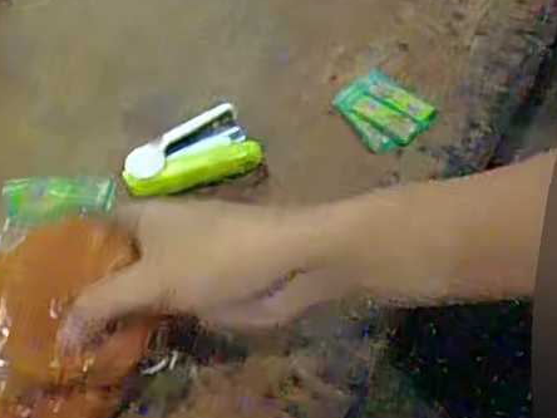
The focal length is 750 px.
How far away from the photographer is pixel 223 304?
0.379 metres

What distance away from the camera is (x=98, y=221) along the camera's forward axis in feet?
1.278

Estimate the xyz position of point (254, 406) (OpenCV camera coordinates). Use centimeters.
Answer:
(-1.2, 10.6, 41.7)

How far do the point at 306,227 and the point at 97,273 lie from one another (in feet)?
0.346

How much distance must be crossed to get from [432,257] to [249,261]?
3.65 inches

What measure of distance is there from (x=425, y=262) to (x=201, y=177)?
17.2 centimetres

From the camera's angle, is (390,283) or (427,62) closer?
(390,283)

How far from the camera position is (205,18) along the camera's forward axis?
69.1 centimetres

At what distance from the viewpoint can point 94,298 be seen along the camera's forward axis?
38.1 centimetres

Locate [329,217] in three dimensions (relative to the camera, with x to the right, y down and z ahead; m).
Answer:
(0.026, 0.004, 0.380)

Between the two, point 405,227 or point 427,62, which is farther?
point 427,62

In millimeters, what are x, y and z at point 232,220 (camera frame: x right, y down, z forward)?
(-22, 5, 381)

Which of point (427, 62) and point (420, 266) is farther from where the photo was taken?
point (427, 62)

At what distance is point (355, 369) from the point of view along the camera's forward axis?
16.72 inches

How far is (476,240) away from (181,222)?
0.150m

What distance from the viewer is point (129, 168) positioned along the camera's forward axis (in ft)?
1.618

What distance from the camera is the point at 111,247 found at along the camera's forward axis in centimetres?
38.8

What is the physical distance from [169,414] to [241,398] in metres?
0.038

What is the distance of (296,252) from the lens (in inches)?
14.89

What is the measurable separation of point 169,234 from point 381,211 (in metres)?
0.107

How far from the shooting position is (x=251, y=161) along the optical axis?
495 mm
